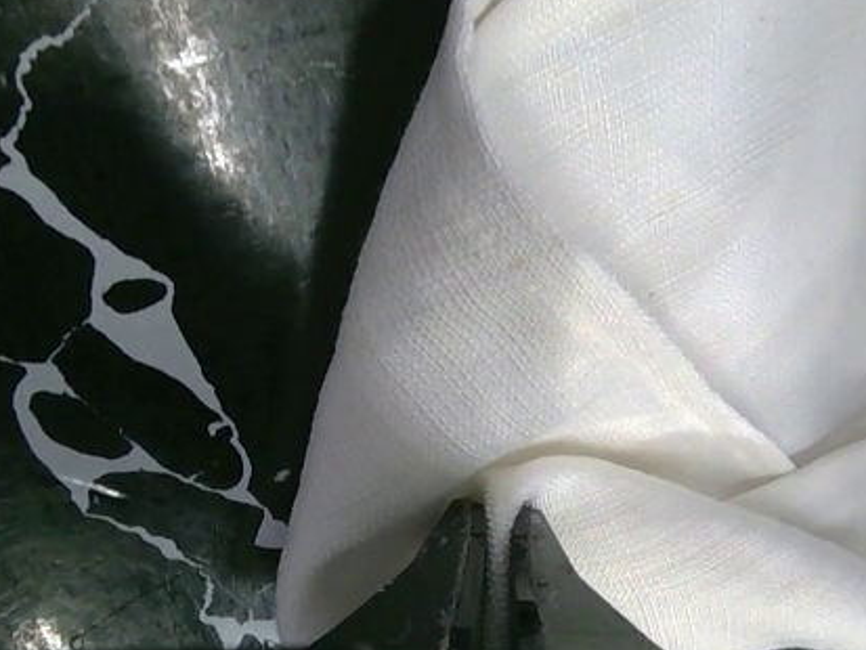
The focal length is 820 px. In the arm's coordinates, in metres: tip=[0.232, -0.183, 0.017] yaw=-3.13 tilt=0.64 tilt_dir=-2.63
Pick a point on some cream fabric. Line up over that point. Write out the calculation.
Cream fabric: at (760, 275)
Where the gripper would land: (480, 495)
Error right in the picture ~ 0.066 m
Error up in the picture ~ 0.030 m
Picture right, in the arm's axes = (cos(yaw), sin(yaw)) = (cos(-3.13), sin(-3.13)) = (-1.000, -0.012)
Picture up, in the arm's axes = (-sin(yaw), cos(yaw)) = (0.012, -1.000)
Move = error right * picture right + error up * picture up = 0.066 * (-1.000, -0.012) + 0.030 * (0.012, -1.000) = (-0.066, -0.031) m
Goal = tip + move = (0.232, -0.183) + (-0.066, -0.031) = (0.166, -0.214) m
Length of the move = sqrt((-0.066)**2 + (-0.031)**2) = 0.073 m
Lined up already (within 0.02 m)? 0.073 >= 0.02, so no
